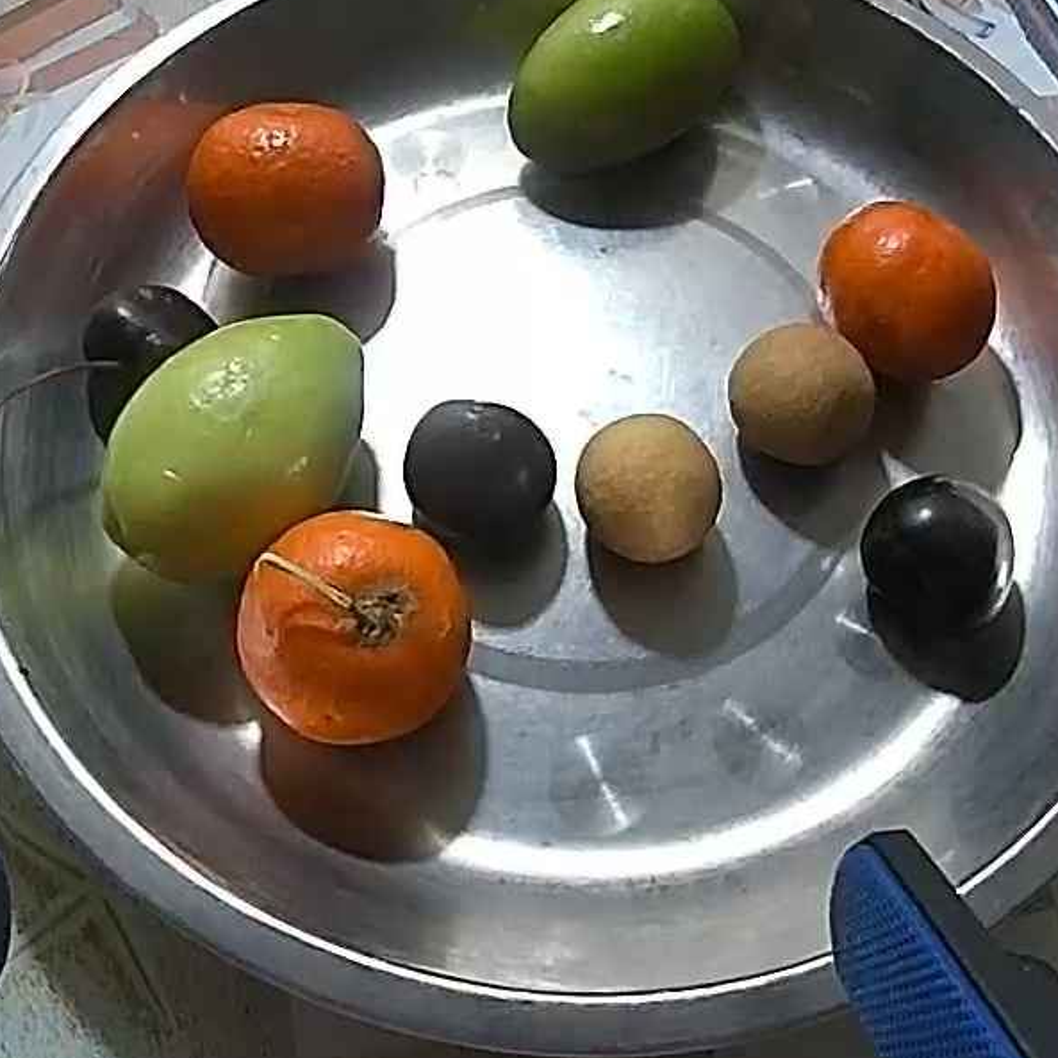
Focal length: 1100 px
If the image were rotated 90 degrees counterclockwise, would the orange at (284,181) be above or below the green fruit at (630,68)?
below
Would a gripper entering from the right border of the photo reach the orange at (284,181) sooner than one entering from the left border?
no
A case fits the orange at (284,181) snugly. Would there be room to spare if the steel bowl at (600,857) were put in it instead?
no
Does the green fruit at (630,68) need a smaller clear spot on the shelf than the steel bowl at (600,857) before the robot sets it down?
yes
